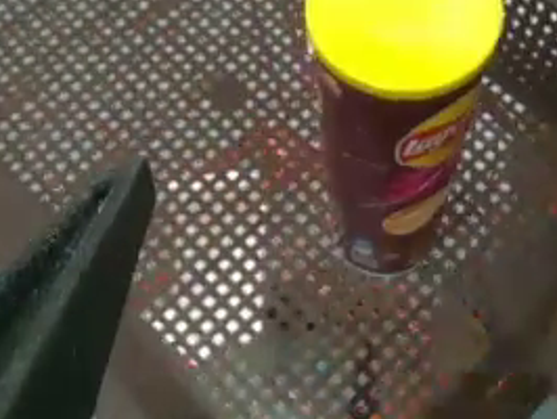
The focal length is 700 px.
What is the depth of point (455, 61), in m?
0.247
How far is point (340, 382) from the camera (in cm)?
40.2
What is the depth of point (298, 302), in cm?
41.9
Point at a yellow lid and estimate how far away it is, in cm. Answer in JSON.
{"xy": [403, 11], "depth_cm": 25.2}
